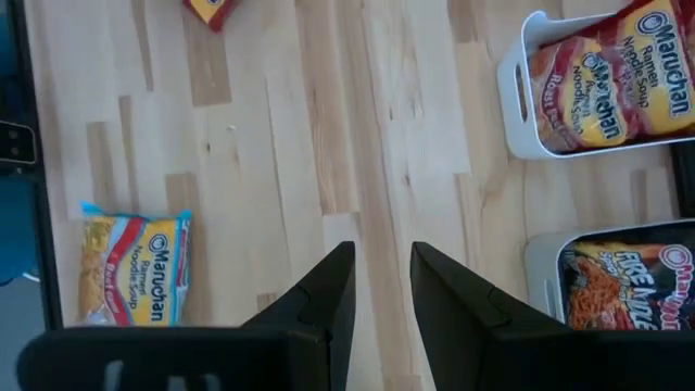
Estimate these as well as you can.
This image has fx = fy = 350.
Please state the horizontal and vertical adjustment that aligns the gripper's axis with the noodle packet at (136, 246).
left: 24.1 cm and down: 12.3 cm

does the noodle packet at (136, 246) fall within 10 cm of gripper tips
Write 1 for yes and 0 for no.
0

